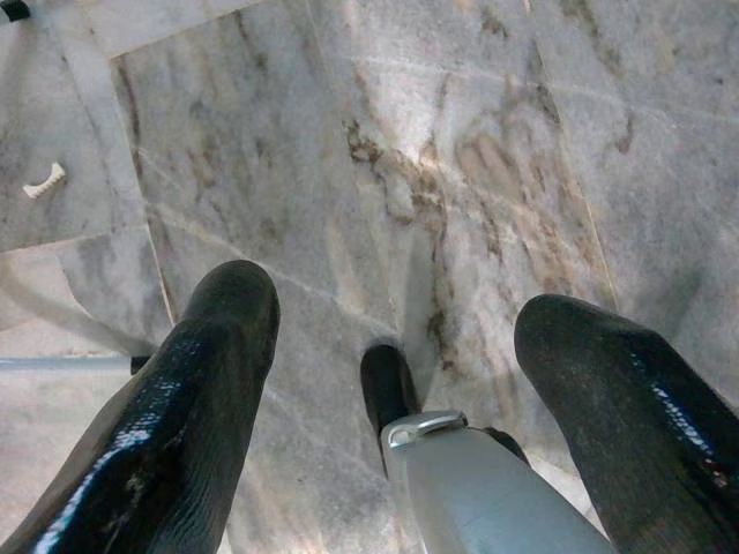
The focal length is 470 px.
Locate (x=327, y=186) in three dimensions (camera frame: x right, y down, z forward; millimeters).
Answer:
(-65, -134, 678)

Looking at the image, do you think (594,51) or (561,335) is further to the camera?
(594,51)

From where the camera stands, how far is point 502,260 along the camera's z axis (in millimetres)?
681

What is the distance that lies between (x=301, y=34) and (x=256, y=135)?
0.166 meters

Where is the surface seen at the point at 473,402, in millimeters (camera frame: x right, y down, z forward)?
(144, 175, 670)

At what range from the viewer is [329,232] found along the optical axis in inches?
26.58

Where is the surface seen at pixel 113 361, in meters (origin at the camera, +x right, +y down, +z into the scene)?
(-0.370, 0.118, 0.670)

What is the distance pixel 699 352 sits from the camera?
0.679 m

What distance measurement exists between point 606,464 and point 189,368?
64 millimetres

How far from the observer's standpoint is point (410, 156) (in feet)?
2.240

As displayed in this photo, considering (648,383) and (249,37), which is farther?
(249,37)

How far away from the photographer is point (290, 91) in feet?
2.240

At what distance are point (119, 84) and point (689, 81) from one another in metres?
0.837

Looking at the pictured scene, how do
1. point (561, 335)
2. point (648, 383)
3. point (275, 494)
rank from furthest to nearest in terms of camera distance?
point (275, 494), point (561, 335), point (648, 383)

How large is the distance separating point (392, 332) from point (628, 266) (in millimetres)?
359

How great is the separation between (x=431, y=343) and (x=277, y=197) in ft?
0.995

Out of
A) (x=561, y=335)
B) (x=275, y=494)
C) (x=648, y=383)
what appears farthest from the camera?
(x=275, y=494)

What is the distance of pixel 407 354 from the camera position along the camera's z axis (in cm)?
67.0

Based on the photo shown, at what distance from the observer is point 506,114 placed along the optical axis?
2.254 feet

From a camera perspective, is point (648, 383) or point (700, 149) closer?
point (648, 383)

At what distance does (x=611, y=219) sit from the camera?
2.244 feet

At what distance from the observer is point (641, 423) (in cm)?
6.5

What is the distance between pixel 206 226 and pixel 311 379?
10.41 inches
